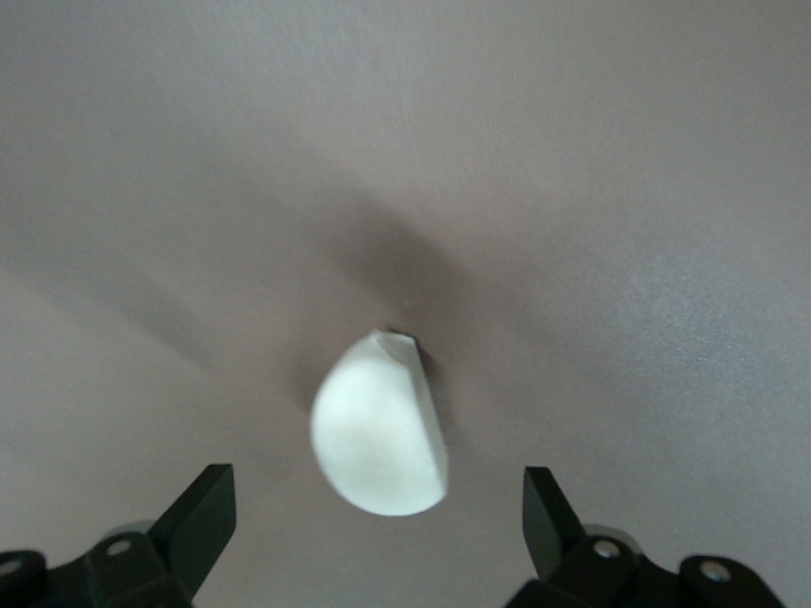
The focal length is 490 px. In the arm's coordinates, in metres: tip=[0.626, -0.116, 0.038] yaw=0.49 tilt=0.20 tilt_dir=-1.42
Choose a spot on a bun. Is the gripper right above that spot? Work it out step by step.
Bun: pixel (380, 424)
Spot straight below the gripper: (381, 481)
Offset right in the image ≈ 0.001 m
Offset up in the image ≈ 0.022 m
Image right, in the arm's axes = (cos(yaw), sin(yaw)) = (cos(0.49), sin(0.49)) = (0.882, 0.471)
Image up, in the arm's axes = (-sin(yaw), cos(yaw)) = (-0.471, 0.882)
Move = offset right · image right + offset up · image up = 0.001 · (0.882, 0.471) + 0.022 · (-0.471, 0.882) = (-0.009, 0.020) m
Target = tip + move = (0.626, -0.116) + (-0.009, 0.020) = (0.617, -0.096) m
Distance to move = √((-0.009)² + 0.020²) = 0.022 m
Lined up (within 0.02 m)? 0.022 ≥ 0.02, so no
